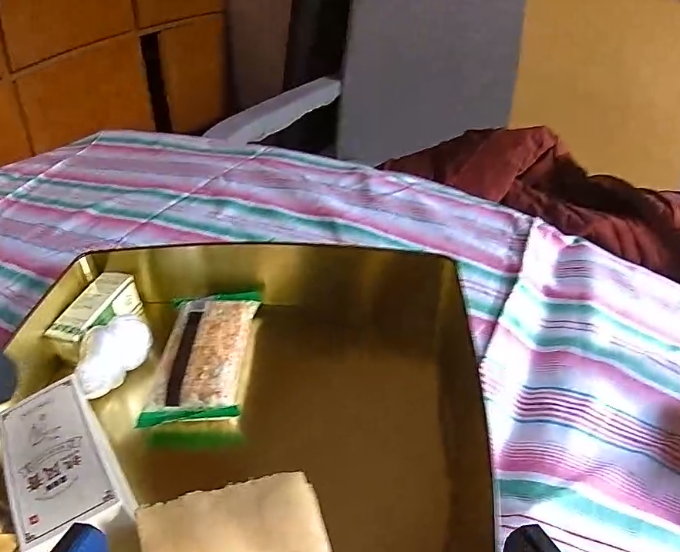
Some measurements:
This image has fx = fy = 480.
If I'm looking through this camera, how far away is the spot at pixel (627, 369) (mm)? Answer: roughly 297 mm
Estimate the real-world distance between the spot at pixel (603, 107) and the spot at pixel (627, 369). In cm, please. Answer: roughly 71.5 cm
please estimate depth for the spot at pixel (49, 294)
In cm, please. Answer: roughly 28.6 cm
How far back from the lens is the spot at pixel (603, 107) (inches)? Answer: roughly 31.3 in
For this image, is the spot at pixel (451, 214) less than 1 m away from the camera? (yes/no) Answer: yes
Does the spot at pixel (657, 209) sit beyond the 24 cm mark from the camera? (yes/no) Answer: yes
